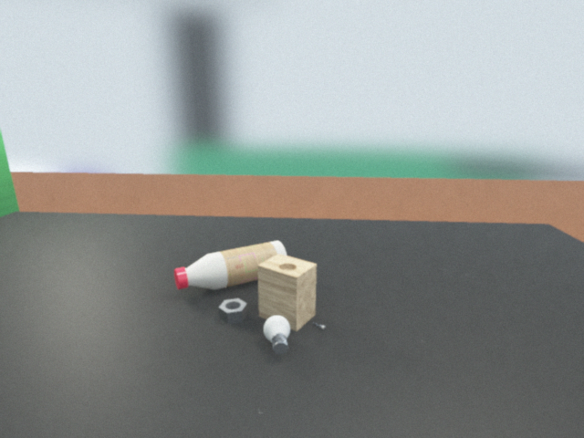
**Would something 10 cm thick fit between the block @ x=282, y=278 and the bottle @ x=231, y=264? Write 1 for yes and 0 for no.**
0

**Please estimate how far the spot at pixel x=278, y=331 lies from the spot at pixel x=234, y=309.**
about 8 cm

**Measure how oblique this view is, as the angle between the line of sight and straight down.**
about 72°

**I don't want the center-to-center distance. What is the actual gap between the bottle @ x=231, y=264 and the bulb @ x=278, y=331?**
about 12 cm

